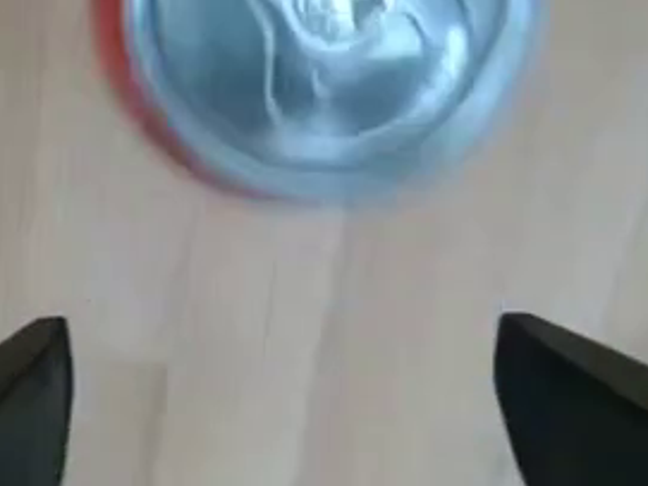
Q: depth of the surface at x=273, y=319
[m] A rough figure will do.
A: 0.24 m
Q: What's the camera's distance to the surface at x=118, y=266 (m)? A rough figure will do.
A: 0.22 m
Q: Tell me the distance from the viewpoint to the surface at x=254, y=207. [m] A rough figure will do.
A: 0.23 m
